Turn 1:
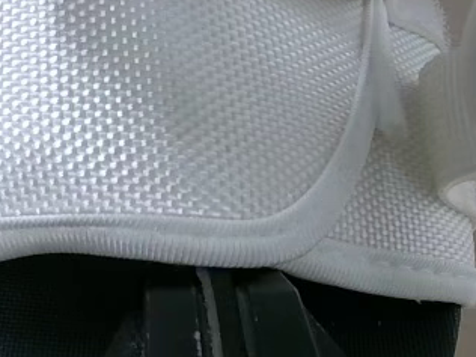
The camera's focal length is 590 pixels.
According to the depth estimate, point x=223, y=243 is 7.7cm from the camera.
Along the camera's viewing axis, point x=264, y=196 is 8.3cm out.
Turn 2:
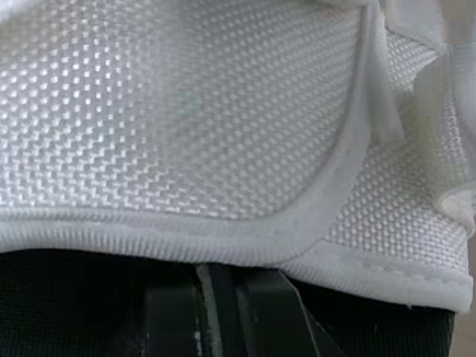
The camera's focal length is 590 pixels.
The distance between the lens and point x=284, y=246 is 8.5cm.
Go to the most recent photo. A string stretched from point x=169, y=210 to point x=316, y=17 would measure 4.5cm.
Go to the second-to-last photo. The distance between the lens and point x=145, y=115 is 8.0cm.
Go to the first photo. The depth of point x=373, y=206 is 9.9cm.
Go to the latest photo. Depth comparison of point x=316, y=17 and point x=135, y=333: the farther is point x=316, y=17.
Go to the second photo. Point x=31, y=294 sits 9.0cm from the camera.
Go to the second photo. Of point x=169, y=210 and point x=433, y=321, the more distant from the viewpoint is point x=433, y=321.
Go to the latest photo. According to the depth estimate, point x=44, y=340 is 8.7cm from the camera.
